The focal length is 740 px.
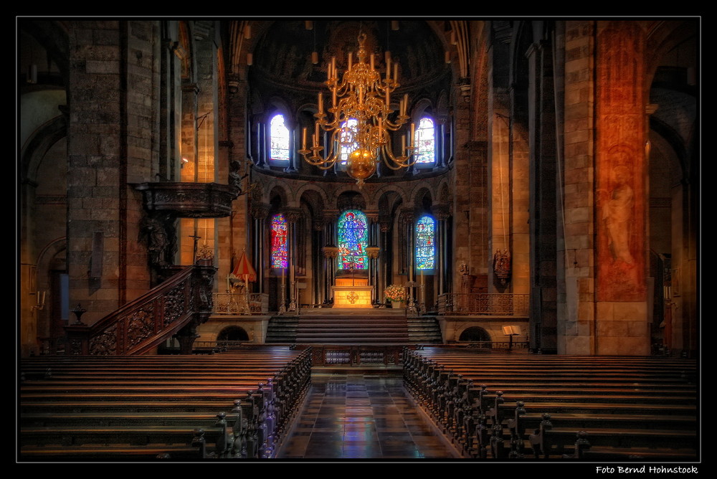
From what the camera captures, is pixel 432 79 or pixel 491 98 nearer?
pixel 491 98

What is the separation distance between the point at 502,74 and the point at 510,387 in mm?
16640

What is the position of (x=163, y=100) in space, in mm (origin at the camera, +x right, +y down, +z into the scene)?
(-4097, -2924, 15516)

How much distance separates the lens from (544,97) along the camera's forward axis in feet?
52.4

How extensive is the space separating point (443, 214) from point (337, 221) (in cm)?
588

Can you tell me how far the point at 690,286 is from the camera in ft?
69.2

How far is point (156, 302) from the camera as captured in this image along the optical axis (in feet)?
41.3

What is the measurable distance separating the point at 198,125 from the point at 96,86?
8873 mm

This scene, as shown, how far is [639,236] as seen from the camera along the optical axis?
13531 mm

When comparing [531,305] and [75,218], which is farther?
[531,305]

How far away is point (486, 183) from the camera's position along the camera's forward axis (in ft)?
88.3

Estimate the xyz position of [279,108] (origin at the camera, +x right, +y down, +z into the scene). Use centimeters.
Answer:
(-364, -601, 3397)

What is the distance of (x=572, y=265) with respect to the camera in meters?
13.9

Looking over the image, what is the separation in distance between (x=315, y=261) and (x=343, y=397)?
22.8 m

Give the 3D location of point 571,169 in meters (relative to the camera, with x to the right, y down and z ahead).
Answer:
(4.06, -1.33, 14.08)

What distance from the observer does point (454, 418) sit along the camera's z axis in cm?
877

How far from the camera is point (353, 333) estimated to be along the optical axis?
74.8 feet

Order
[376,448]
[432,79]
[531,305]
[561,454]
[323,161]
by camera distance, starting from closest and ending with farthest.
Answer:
[561,454], [376,448], [531,305], [323,161], [432,79]

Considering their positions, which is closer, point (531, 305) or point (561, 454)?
point (561, 454)

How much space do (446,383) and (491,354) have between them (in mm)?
4284

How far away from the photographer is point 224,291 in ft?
85.8

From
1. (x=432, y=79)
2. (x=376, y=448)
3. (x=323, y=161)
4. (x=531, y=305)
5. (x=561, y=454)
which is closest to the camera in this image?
(x=561, y=454)

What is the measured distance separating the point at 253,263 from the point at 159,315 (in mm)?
19662
